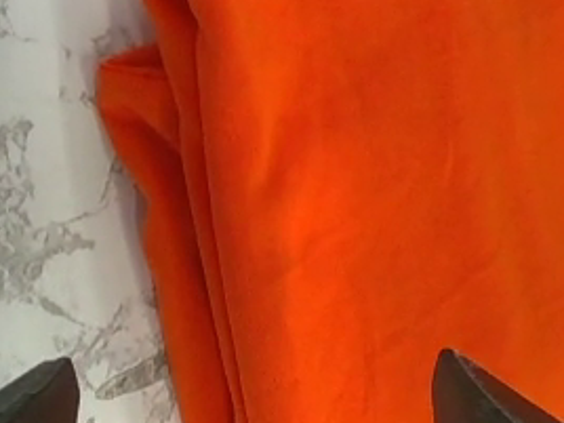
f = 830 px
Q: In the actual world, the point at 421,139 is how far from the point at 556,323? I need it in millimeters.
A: Around 91 millimeters.
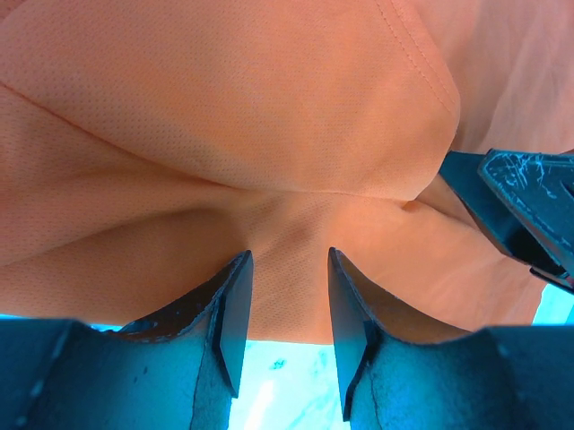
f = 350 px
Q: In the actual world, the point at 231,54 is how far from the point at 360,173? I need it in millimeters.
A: Around 76 millimeters.
